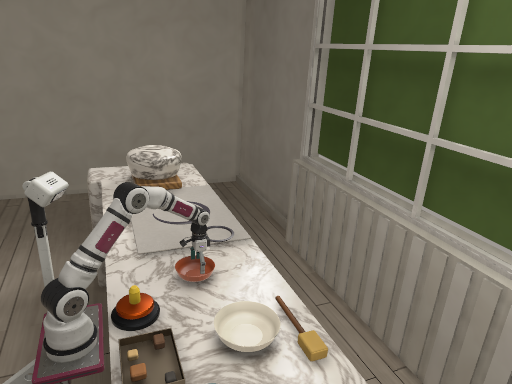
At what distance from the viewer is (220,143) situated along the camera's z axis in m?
5.556

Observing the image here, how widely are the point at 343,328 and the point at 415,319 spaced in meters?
0.601

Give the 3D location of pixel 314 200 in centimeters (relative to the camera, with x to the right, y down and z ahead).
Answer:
(54.1, 7.9, 345.0)

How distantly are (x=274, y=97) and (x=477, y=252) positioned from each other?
297.3 centimetres

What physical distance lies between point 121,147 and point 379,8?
11.935 feet

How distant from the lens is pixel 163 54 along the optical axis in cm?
483.8

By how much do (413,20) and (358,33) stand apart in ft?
1.928

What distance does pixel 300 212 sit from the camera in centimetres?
369.2

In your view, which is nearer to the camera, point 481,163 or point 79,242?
point 481,163

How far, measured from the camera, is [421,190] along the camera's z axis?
2383 mm

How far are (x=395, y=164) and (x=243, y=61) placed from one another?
3.226m

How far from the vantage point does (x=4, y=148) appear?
14.891 feet

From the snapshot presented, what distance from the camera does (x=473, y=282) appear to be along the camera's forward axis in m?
1.986

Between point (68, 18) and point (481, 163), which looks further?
point (68, 18)

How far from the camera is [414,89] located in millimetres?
2526

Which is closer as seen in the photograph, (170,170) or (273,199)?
(170,170)

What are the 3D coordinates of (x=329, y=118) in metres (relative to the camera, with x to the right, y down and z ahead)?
(0.688, -0.688, 3.498)

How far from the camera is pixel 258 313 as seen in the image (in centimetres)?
144.4

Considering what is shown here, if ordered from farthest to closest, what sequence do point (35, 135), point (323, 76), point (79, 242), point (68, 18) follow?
point (35, 135) → point (68, 18) → point (79, 242) → point (323, 76)

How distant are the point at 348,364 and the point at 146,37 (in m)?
4.583

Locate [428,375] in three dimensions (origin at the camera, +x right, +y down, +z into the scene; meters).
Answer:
(1.071, 1.139, 2.318)

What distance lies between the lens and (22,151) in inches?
181.96

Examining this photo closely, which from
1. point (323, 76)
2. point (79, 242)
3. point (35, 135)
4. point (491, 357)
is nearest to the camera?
point (491, 357)
